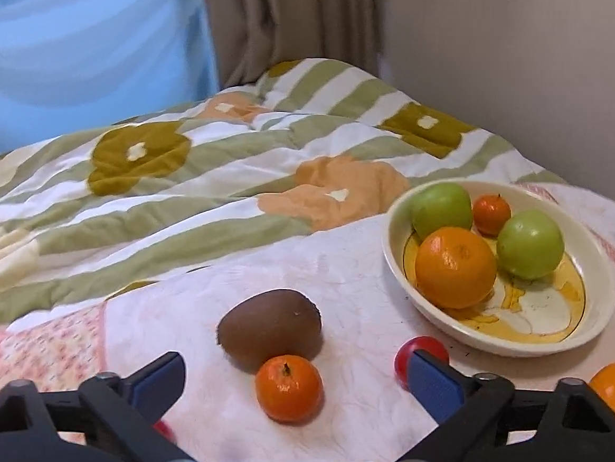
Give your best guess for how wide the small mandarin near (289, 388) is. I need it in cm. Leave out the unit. 3.8
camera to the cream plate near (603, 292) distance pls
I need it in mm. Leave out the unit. 240
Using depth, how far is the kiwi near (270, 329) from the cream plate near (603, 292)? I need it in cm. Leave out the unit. 25.6
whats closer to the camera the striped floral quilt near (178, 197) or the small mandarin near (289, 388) small mandarin
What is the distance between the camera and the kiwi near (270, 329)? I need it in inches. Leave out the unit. 9.3
